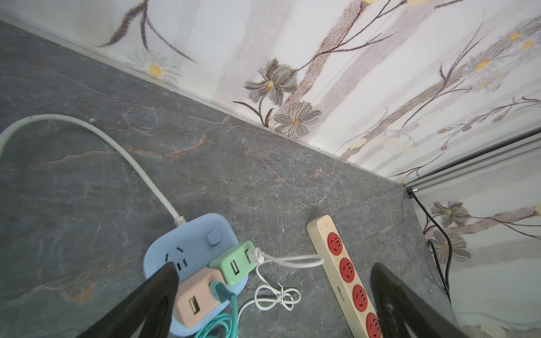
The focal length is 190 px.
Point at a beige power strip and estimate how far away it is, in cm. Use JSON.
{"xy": [357, 309], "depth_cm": 30.8}
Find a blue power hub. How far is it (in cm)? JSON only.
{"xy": [192, 244], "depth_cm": 21.4}
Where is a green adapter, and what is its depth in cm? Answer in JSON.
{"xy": [234, 264], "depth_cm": 18.5}
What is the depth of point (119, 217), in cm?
21.0
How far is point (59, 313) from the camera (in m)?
0.161
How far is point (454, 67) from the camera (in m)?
0.360
